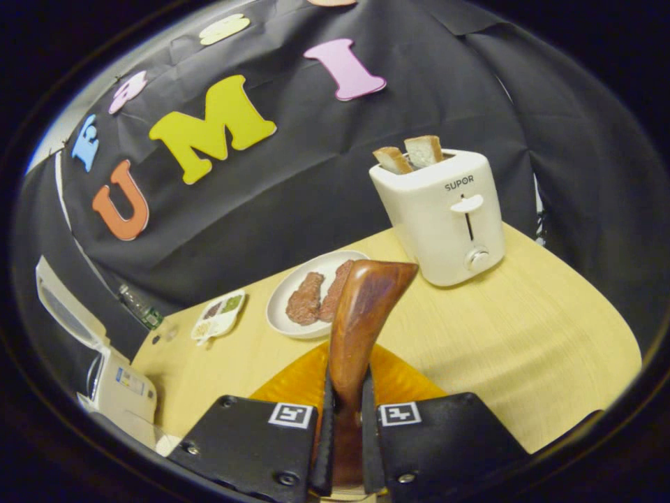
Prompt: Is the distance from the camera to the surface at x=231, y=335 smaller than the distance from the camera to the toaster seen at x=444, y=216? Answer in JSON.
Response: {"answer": false}

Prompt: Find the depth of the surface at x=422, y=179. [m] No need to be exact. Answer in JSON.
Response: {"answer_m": 0.20}

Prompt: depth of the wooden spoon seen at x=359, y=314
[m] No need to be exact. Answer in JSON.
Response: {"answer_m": 0.09}

